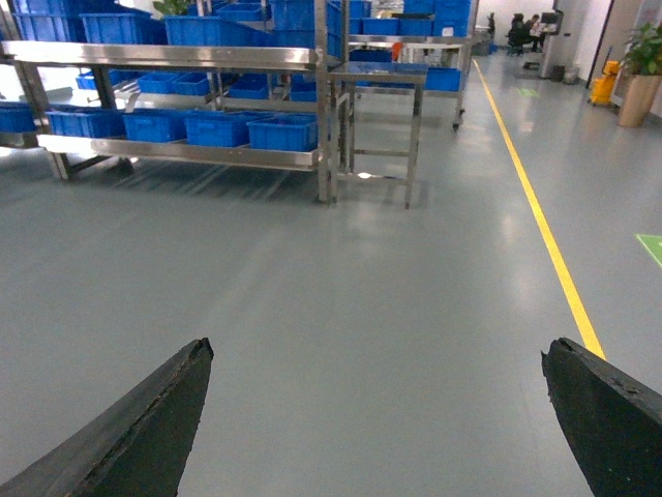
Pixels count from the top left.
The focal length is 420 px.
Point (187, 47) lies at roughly 223.7 cm from the camera.
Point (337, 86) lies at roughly 237.2 cm from the camera.
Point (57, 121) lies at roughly 266.2 cm from the camera.
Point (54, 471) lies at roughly 6.1 cm from the camera.
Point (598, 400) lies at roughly 8.1 cm from the camera.
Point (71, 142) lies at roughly 268.3 cm from the camera.
